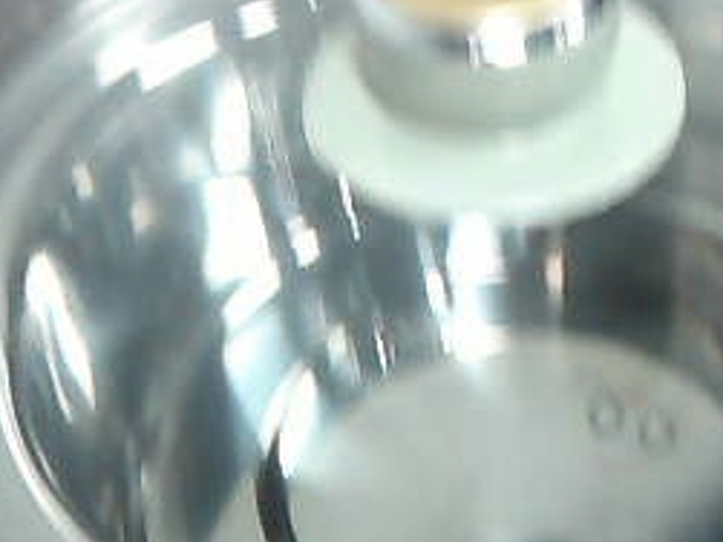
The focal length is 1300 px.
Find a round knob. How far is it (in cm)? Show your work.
Location: (488, 15)
Edge pixels: (362, 26), (615, 11)
Span in the image = √((615 − 362)² + (26 − 11)²) = 253 px
Real span ≈ 4.3 cm
Depth = focal length × real span / span in the image = 1300 × 4.3 / 253 = 22.1 cm
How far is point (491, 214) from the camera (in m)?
0.228
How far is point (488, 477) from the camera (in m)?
0.344
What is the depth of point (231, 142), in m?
0.329
